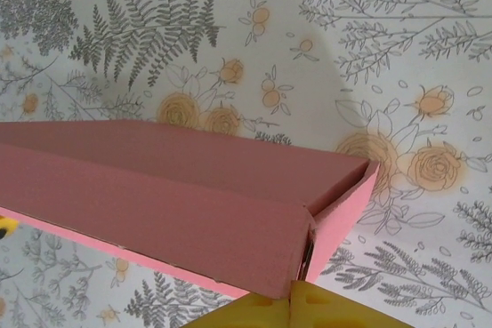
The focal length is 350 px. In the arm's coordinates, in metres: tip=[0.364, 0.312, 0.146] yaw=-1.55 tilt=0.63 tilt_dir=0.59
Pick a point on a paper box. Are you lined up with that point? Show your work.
Paper box: pixel (234, 216)
Spot straight below the gripper: (365, 241)
Offset right in the picture ≈ -0.018 m
Offset up in the picture ≈ 0.022 m
Picture right, in the arm's axes = (cos(yaw), sin(yaw)) = (cos(-1.55), sin(-1.55)) = (0.021, -1.000)
Picture up, in the arm's axes = (-sin(yaw), cos(yaw)) = (1.000, 0.021)
Move = offset right · picture right + offset up · picture up = -0.018 · (0.021, -1.000) + 0.022 · (1.000, 0.021) = (0.022, 0.018) m
Target = tip + move = (0.364, 0.312) + (0.022, 0.018) = (0.386, 0.330) m
Length of the move = √(0.022² + 0.018²) = 0.028 m
Lined up (within 0.02 m)? 0.028 ≥ 0.02, so no
